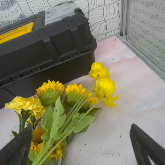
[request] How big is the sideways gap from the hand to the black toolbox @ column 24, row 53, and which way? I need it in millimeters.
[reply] 137 millimeters to the left
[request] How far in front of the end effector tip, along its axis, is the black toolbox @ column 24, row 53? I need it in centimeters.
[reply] 17.7 centimeters
